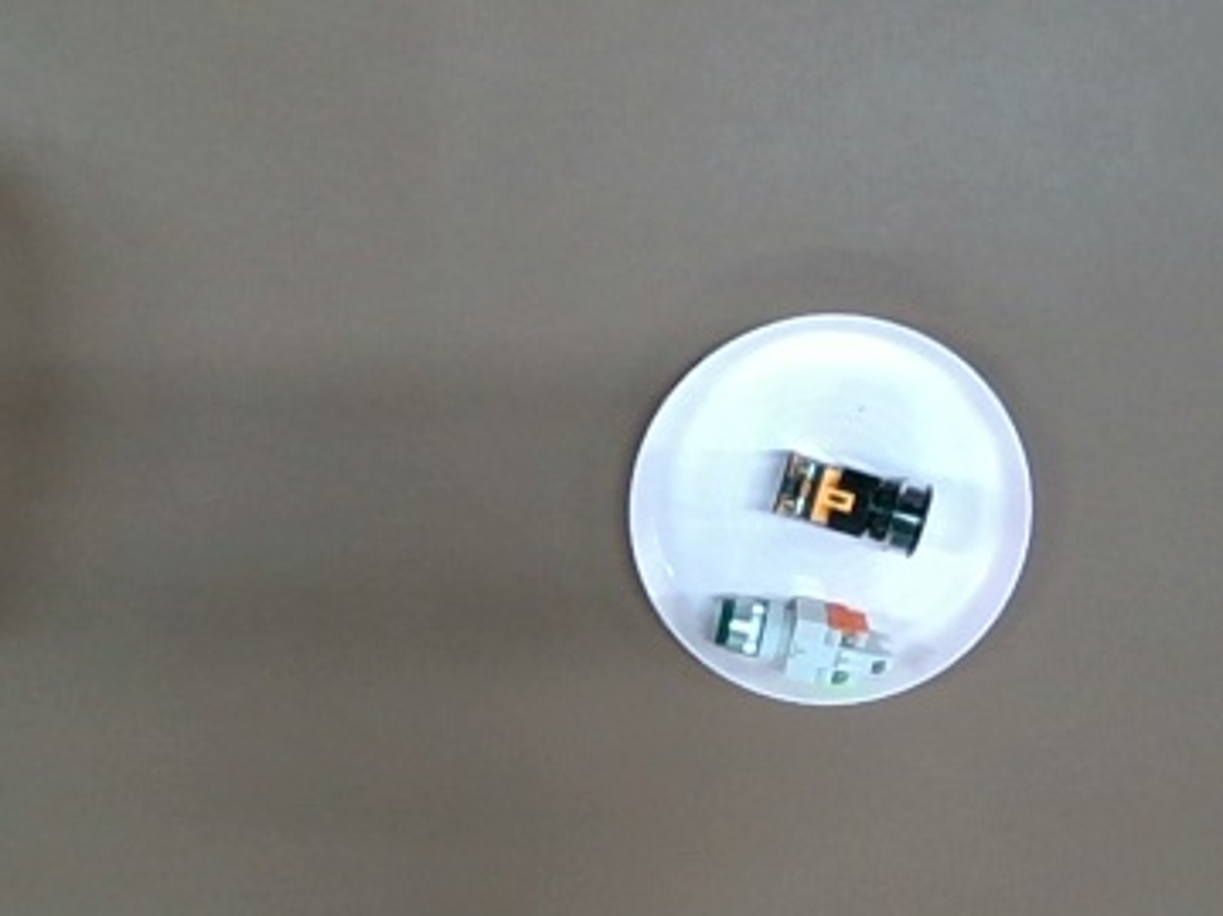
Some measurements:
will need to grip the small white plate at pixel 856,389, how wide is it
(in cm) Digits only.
18.5
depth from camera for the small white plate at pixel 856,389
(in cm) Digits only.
61.0
